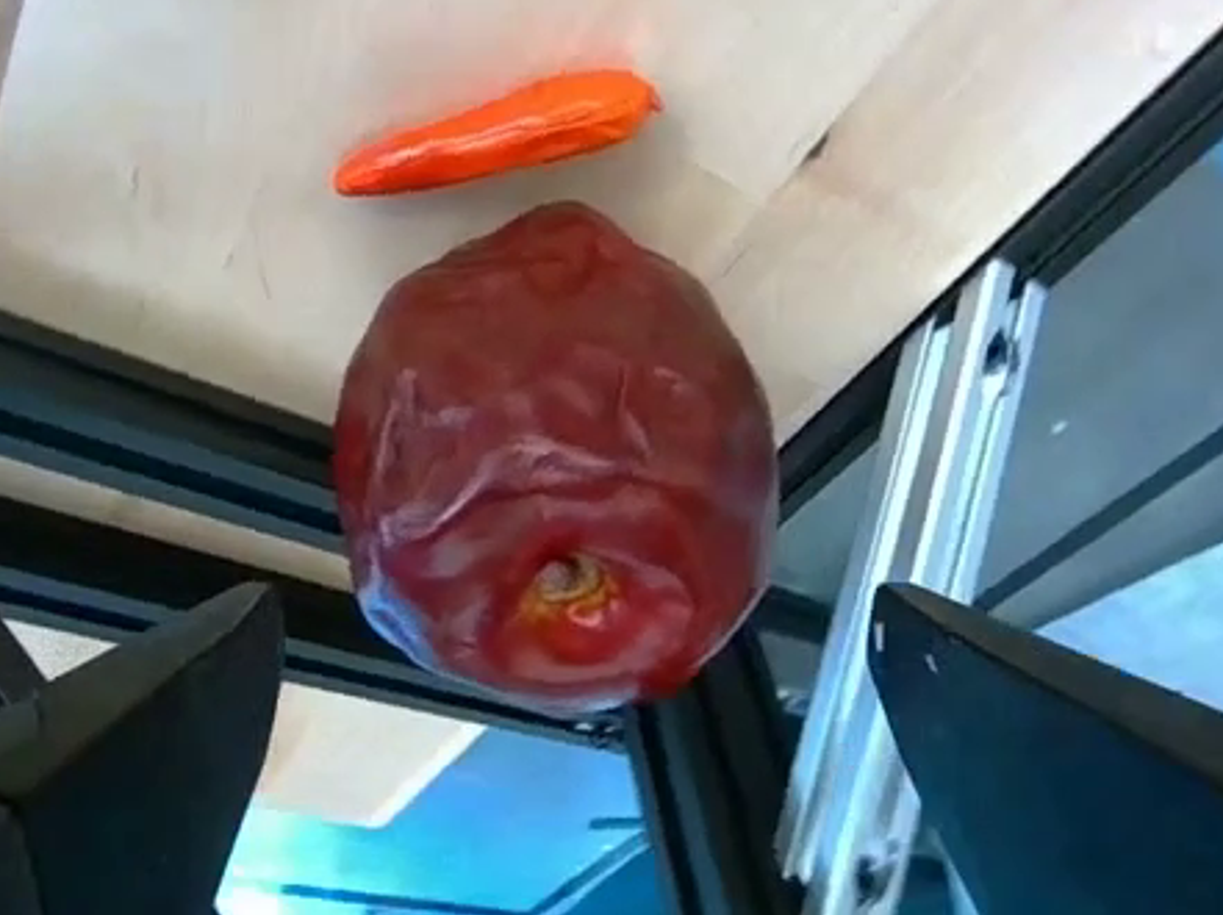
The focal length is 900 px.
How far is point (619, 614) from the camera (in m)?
0.132
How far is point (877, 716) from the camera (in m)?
0.190
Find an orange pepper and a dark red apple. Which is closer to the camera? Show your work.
Orange pepper: pixel (500, 128), depth ≈ 15.8 cm
Dark red apple: pixel (556, 453), depth ≈ 12.3 cm
Compare the depths: 12.3 < 15.8
Answer: dark red apple
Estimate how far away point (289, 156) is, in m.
0.165
